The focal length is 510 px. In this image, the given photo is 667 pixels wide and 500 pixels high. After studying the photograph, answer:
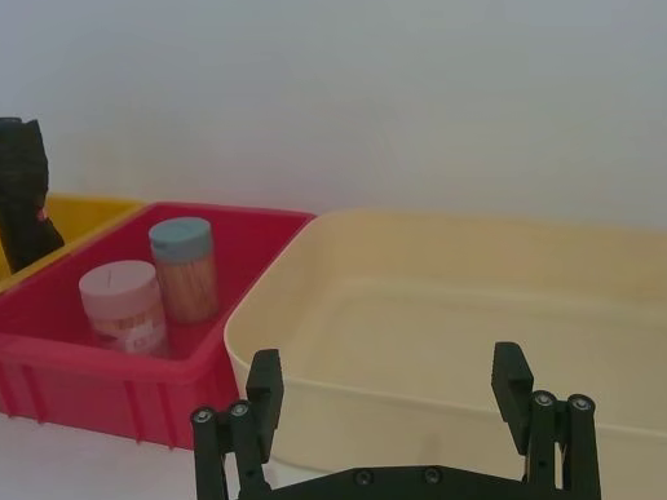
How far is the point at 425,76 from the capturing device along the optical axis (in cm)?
46.4

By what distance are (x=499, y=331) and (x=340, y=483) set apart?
0.348 metres

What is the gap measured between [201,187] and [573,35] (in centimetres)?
41.6

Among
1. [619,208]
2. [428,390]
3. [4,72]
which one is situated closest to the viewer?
[428,390]

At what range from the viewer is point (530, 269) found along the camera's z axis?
46.2 centimetres

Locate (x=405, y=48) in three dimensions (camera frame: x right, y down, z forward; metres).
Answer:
(0.066, -0.185, 0.459)

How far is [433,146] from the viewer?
49.2 cm

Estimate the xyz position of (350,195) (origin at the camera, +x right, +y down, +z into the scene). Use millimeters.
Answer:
(19, -58, 546)

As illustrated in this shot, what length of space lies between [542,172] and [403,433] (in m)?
0.312

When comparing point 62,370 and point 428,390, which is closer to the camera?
point 62,370

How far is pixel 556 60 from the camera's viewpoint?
0.421 meters

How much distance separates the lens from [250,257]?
1.705 feet

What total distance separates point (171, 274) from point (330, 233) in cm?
14.5

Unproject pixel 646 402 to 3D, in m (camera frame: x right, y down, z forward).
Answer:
(0.224, 0.109, 0.347)

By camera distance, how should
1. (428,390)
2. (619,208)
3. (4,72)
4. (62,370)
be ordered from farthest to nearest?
(4,72) → (619,208) → (428,390) → (62,370)

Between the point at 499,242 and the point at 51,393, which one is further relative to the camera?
the point at 499,242

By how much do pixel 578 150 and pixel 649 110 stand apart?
0.064 meters

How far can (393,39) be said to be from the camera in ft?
1.505

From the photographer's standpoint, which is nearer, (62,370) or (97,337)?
(62,370)

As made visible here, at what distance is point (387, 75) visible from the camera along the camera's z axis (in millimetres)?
475

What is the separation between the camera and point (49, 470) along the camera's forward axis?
12.94 inches

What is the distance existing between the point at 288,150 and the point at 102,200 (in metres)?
0.197

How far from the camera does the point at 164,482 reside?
1.051 ft
